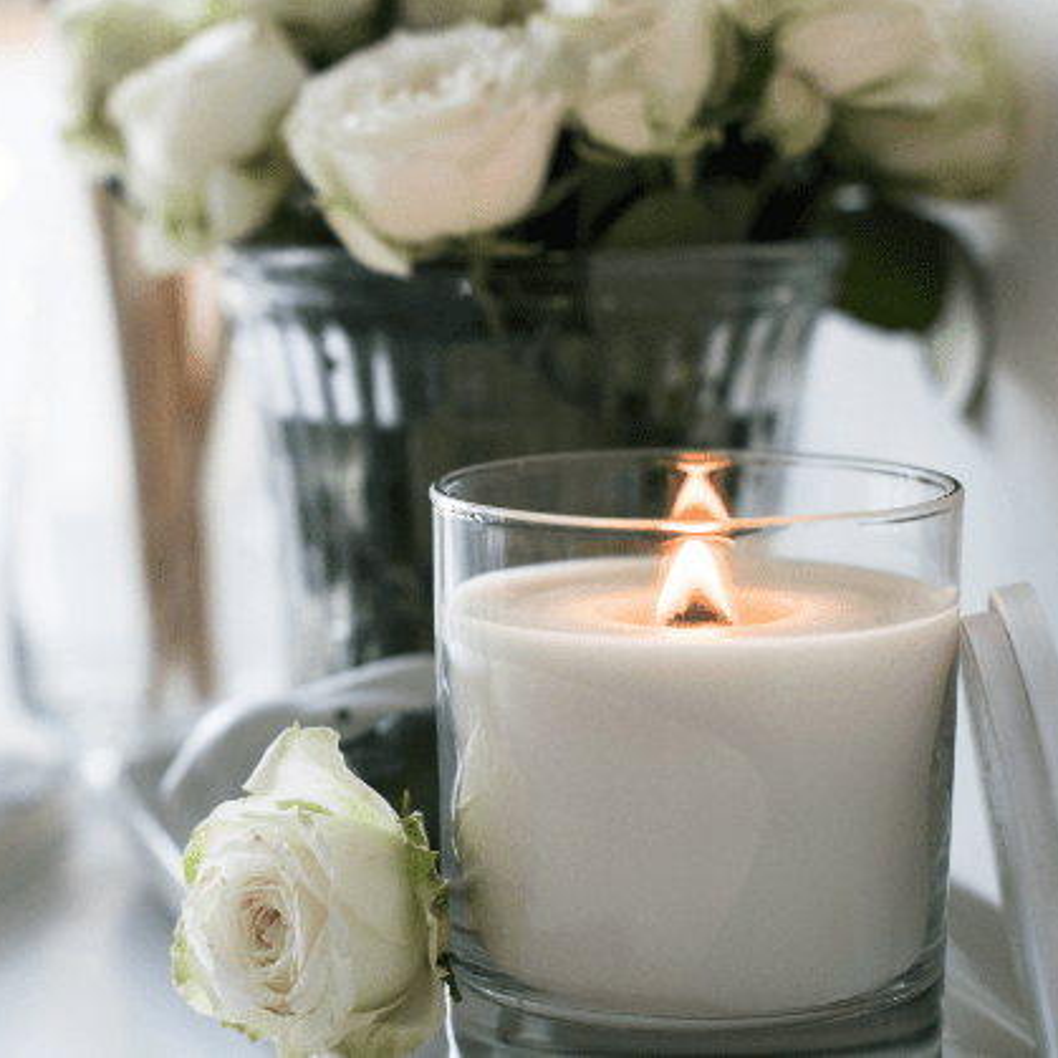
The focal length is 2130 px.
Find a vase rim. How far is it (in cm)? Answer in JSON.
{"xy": [571, 261], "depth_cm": 44.9}
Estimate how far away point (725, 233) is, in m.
0.463
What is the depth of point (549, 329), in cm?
46.2
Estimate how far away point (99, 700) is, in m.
0.643
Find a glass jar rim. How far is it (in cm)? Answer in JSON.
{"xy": [713, 526], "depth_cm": 34.4}
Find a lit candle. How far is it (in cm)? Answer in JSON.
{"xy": [698, 771], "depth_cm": 34.6}
